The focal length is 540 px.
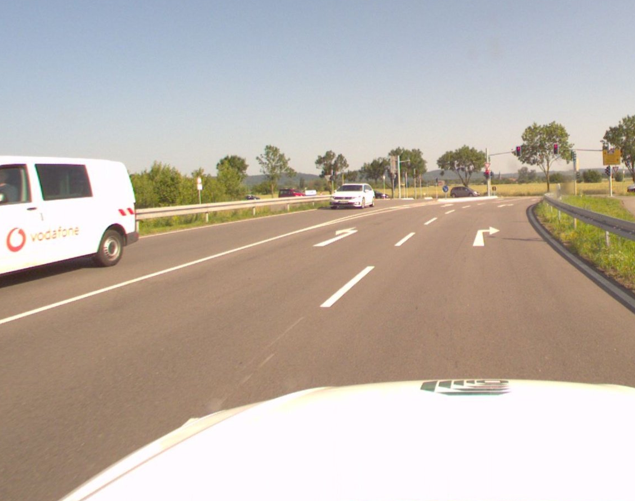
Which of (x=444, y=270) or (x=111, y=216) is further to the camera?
(x=111, y=216)

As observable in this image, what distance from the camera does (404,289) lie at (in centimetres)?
745

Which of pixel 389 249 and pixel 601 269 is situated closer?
pixel 601 269

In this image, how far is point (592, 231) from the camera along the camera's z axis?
1261 centimetres

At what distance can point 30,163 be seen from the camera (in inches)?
381

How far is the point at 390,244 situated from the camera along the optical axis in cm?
1278

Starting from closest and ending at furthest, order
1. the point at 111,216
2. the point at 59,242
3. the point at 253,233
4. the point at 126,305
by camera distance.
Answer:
the point at 126,305
the point at 59,242
the point at 111,216
the point at 253,233

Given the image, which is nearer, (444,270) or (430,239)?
(444,270)

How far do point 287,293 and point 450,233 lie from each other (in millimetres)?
8107

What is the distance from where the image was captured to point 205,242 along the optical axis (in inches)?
592

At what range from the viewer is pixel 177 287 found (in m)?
8.76

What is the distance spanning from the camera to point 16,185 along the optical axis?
1081 cm

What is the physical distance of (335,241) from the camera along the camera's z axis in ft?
45.8

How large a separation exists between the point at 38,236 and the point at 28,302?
1456mm

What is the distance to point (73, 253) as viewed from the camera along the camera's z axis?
33.5 ft

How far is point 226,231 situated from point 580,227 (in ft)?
35.4

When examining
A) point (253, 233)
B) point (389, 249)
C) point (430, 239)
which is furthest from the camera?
point (253, 233)

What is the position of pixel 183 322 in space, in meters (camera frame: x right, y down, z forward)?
(-1.36, 0.73, 6.59)

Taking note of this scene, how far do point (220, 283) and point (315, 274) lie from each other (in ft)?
4.55

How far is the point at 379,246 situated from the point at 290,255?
2.06 metres

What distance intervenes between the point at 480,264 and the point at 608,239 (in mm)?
2948

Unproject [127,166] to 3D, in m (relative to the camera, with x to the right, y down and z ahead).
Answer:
(-3.54, -1.70, 11.73)

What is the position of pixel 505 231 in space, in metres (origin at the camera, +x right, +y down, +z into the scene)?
(5.36, -0.47, 14.72)
